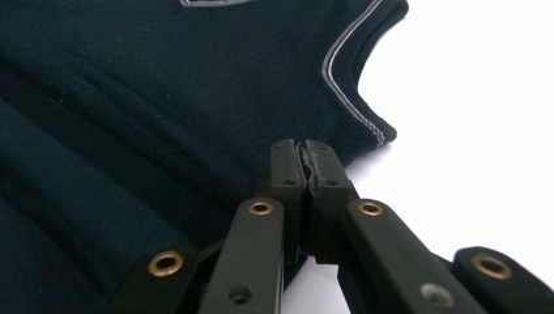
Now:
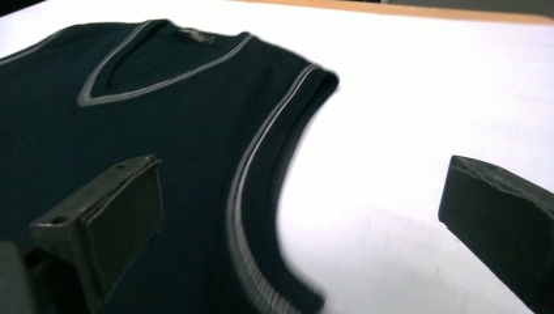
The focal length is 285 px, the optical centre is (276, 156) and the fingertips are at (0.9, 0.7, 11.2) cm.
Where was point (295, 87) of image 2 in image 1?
[370, 8]
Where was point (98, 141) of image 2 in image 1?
[205, 31]
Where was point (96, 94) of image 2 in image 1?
[194, 0]
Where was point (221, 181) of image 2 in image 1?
[313, 59]
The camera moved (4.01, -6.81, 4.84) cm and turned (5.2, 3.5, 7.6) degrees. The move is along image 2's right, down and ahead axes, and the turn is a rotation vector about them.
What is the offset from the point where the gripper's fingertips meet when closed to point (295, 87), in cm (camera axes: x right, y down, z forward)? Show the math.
In image 1: (370, 8)
Lens distortion: small
With the camera's turn undone = (370, 8) rotated by (-5.2, -3.5, -7.6) degrees = (330, 32)
Shift in y = 32 - 87 = -55 px
Pixels from centre = 32 - 156 = -124 px
Depth = (focal length * move down - pixels from centre * move ahead) / shift = (285 * (-6.81) - (-124) * 4.84) / (-55) = (-1940.85 - (-600.16)) / (-55) = -1340.69 / (-55) = 24.4 cm
Right of the camera = (x - centre x) * depth / focal length = (295 - 276) * 24.4 / 285 = 1.6 cm
Down from the camera = (y - centre y) * depth / focal length = (87 - 156) * 24.4 / 285 = -5.9 cm
Offset = (right, down, depth) - fingertips = (1.6, -5.9, 24.4) - (0.9, 0.7, 11.2) = (0.7, -6.6, 13.2) cm
Between the fingers? no
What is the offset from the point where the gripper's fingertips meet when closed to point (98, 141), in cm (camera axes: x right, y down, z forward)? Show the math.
In image 1: (205, 31)
Lens distortion: small
With the camera's turn undone = (205, 31) rotated by (-5.2, -3.5, -7.6) degrees = (175, 70)
Shift in x = 175 - 98 = 77 px
Pixels from centre = 175 - 276 = -101 px
Depth = (focal length * move right - pixels from centre * move ahead) / shift = (285 * 4.01 - (-101) * 4.84) / 77 = (1142.85 - (-488.84)) / 77 = 1631.69 / 77 = 21.2 cm
Right of the camera ≈ -13.4 cm
Down from the camera ≈ -1.1 cm
Offset = (right, down, depth) - fingertips = (-13.4, -1.1, 21.2) - (0.9, 0.7, 11.2) = (-14.3, -1.8, 10.0) cm
Between the fingers? no
